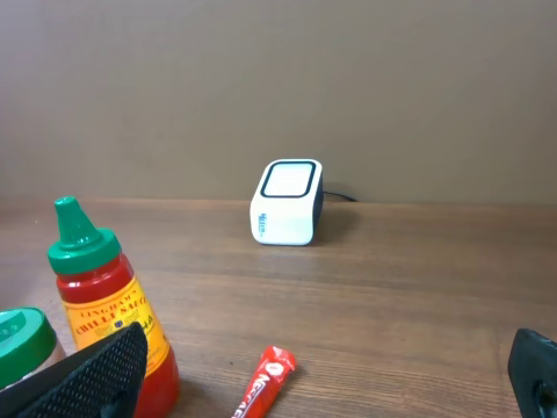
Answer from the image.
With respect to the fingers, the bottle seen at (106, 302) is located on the left.
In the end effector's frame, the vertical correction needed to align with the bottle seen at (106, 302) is 3 inches down.
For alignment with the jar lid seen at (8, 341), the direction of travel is left.
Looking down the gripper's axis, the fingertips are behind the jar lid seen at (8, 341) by 5 inches.
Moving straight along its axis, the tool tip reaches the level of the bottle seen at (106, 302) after 5 inches.
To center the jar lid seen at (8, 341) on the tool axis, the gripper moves 9 inches to the left and 5 inches down.
